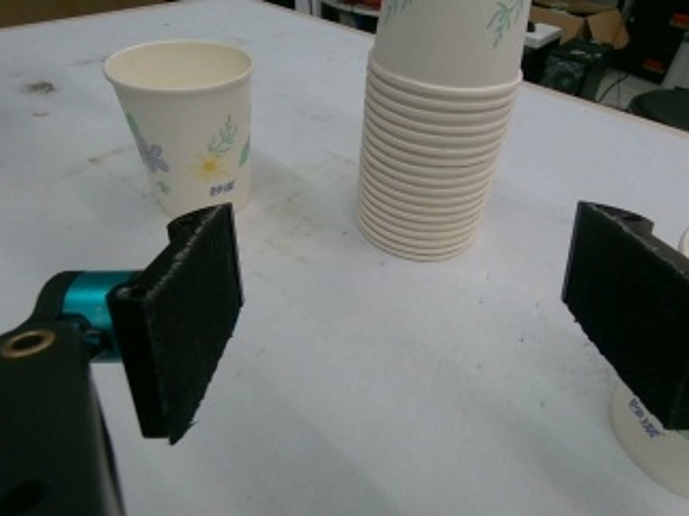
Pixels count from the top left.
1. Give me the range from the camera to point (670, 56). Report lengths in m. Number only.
2.340
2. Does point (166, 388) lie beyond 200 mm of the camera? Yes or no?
no
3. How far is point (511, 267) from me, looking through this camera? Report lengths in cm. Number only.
24.9
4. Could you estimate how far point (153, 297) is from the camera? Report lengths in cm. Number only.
7.0
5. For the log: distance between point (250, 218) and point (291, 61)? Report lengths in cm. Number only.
27.5
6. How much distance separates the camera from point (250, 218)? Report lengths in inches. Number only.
10.7
